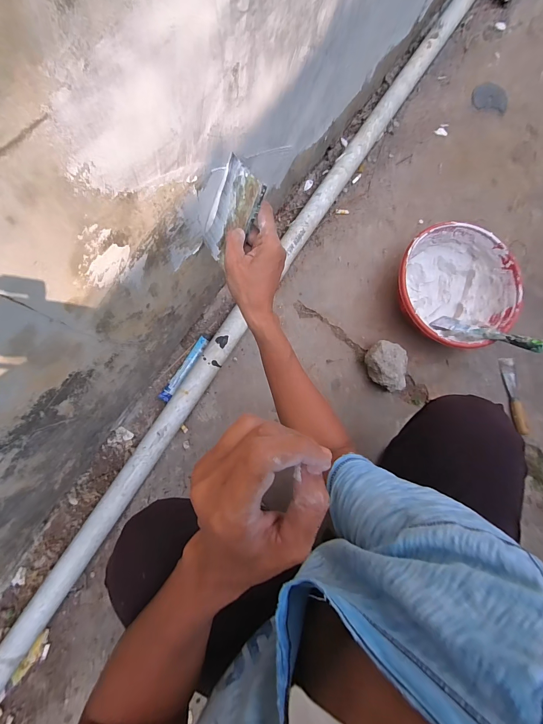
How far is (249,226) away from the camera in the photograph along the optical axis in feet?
1.19

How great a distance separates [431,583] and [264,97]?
496 millimetres

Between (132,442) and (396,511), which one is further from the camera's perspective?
(132,442)

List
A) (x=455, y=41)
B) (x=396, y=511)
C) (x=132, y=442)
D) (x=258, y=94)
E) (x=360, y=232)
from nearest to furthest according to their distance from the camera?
(x=396, y=511)
(x=258, y=94)
(x=132, y=442)
(x=360, y=232)
(x=455, y=41)

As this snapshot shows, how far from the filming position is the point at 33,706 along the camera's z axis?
587mm

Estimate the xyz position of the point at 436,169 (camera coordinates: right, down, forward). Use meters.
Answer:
(0.413, -0.482, 0.780)

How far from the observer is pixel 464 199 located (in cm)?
78.8

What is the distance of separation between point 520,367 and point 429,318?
0.26 metres

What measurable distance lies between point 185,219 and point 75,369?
223mm

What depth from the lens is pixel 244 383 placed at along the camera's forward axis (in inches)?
26.43

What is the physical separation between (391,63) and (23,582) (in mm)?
1405

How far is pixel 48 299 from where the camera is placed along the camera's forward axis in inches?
10.48

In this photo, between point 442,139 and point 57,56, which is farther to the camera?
point 442,139

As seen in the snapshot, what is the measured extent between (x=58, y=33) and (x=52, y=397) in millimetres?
327

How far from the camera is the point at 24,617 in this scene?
1.778 ft

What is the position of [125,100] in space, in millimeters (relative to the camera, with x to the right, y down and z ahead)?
(-103, -183, 219)

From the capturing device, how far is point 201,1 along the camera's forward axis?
22.4 cm

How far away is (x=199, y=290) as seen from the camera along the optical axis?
55.2 cm

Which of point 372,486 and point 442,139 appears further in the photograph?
point 442,139

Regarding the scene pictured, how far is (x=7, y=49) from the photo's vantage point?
15.1 cm

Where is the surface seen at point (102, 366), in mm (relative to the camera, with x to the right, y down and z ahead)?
(-228, 6, 419)

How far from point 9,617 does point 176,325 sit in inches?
25.45

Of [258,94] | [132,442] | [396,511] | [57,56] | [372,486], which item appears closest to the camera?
[57,56]
